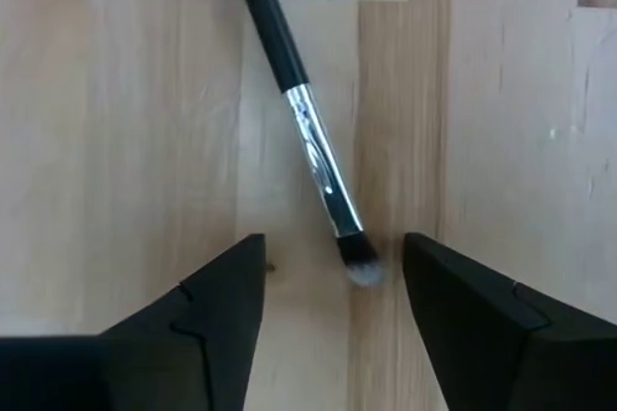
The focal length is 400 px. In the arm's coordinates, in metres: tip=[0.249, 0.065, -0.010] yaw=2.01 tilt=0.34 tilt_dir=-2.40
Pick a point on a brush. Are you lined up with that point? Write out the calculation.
Brush: at (358, 251)
Spot straight below the gripper: (342, 255)
Gap right in the image: about 0.004 m
Gap up in the image: about 0.001 m
Image right, in the arm's axes = (cos(yaw), sin(yaw)) = (cos(2.01), sin(2.01)) = (-0.425, 0.905)
Image up, in the arm's axes = (-sin(yaw), cos(yaw)) = (-0.905, -0.425)
Move = gap right * image right + gap up * image up = 0.004 * (-0.425, 0.905) + 0.001 * (-0.905, -0.425) = (-0.003, 0.003) m
New position = tip + move = (0.249, 0.065) + (-0.003, 0.003) = (0.246, 0.068) m
Distance to move = sqrt((-0.003)^2 + 0.003^2) = 0.004 m
Lined up (within 0.02 m)? 0.004 < 0.02, so yes
